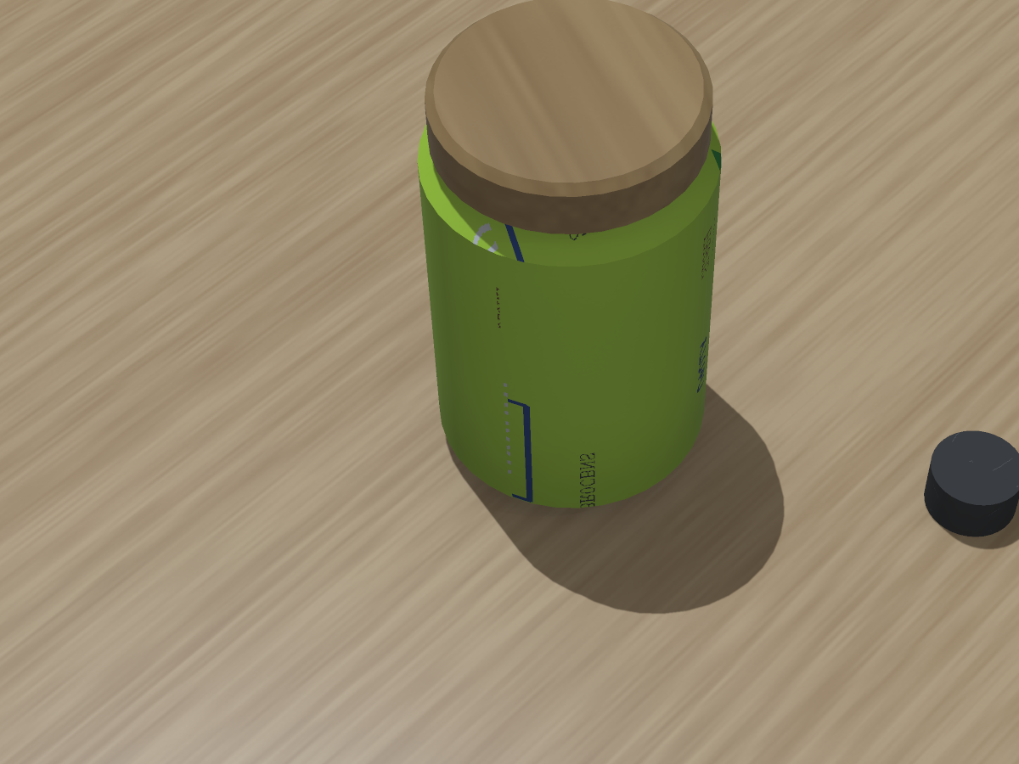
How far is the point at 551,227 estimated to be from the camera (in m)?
0.426

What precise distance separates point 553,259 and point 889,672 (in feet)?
0.417

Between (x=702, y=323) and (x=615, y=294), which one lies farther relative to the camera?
(x=702, y=323)

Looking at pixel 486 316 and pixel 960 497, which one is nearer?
pixel 486 316

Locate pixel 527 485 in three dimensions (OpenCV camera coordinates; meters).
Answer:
(0.004, 0.024, 0.494)

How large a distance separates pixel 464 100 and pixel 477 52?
0.049 feet

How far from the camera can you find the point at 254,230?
56.7 centimetres

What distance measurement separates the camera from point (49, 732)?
0.471m

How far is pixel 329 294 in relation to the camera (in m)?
0.551

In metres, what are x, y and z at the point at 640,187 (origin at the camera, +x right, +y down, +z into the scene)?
(0.027, -0.039, 0.422)

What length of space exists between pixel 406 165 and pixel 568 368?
14.2 cm

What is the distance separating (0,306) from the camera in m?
0.552

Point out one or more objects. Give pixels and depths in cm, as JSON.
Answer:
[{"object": "cap", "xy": [973, 483], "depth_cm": 49.0}]

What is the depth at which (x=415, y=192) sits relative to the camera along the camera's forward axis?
57.4cm

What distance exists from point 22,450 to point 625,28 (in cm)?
18.9

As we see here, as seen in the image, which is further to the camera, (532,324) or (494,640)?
(494,640)

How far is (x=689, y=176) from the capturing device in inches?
17.03

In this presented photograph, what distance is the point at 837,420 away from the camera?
0.520 meters
